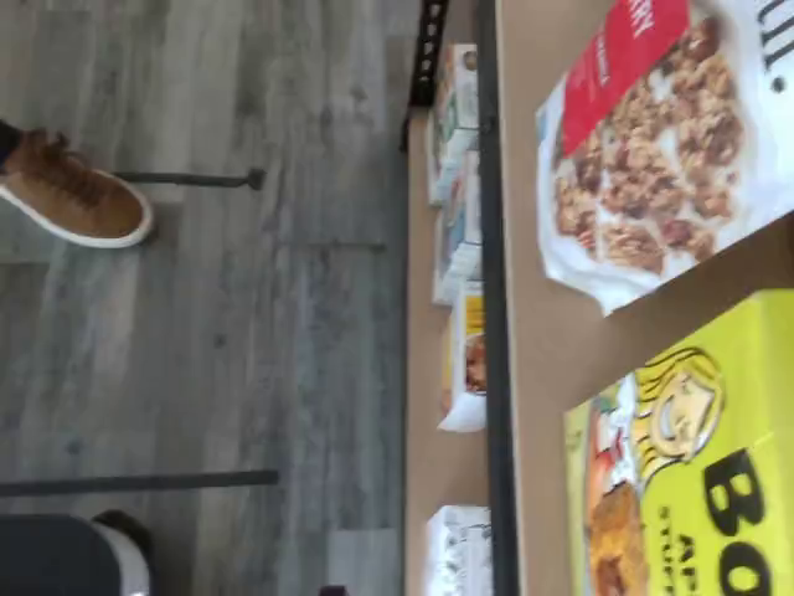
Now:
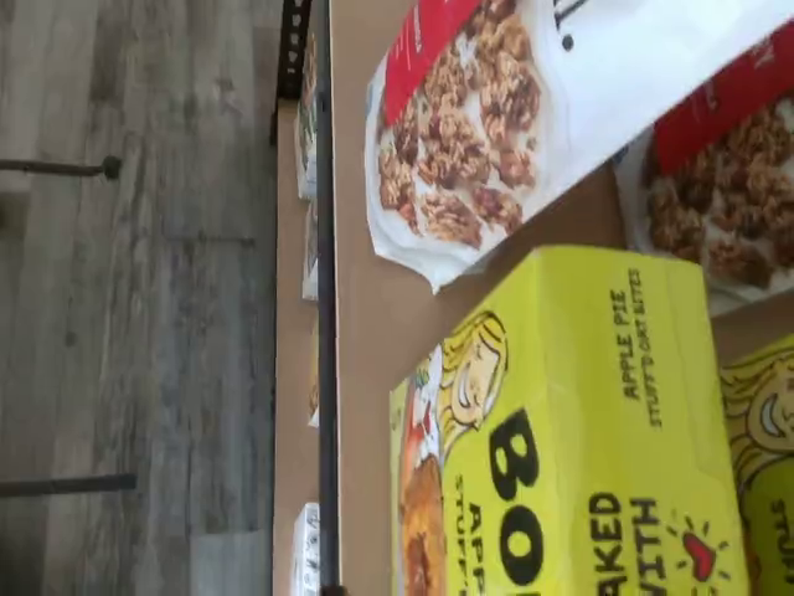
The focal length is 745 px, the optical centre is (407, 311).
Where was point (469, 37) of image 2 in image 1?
[665, 74]
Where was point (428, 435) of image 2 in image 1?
[621, 461]
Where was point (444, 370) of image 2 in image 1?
[639, 400]
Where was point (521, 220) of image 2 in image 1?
[713, 250]
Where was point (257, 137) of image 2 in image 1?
[388, 146]
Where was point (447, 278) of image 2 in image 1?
[622, 302]
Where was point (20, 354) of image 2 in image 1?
[175, 354]
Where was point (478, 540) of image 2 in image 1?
[690, 570]
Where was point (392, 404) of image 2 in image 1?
[568, 425]
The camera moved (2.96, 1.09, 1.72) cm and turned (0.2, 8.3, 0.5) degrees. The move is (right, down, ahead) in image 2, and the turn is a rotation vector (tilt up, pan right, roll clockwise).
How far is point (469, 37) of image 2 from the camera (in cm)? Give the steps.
Match in image 1: (665, 74)
Lens distortion: small
With the camera's turn undone = (665, 74) rotated by (-0.2, -8.3, -0.5) degrees = (547, 84)
Disparity in x = 547 - 469 = 78 px
Pixels from centre = 547 - 407 = 140 px
Depth = (focal length × move right - pixels from centre × move ahead) / disparity = (745 × 2.96 - 140 × 1.72) / 78 = (2205.2 - 240.8) / 78 = 1964.4 / 78 = 25.2 cm
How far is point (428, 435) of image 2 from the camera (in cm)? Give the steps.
Match in image 1: (621, 461)
Lens distortion: small
With the camera's turn undone = (621, 461) rotated by (-0.2, -8.3, -0.5) degrees = (509, 458)
Disparity in x = 509 - 428 = 81 px
Pixels from centre = 509 - 407 = 102 px
Depth = (focal length × move right - pixels from centre × move ahead) / disparity = (745 × 2.96 - 102 × 1.72) / 81 = (2205.2 - 175.44) / 81 = 2029.76 / 81 = 25.1 cm
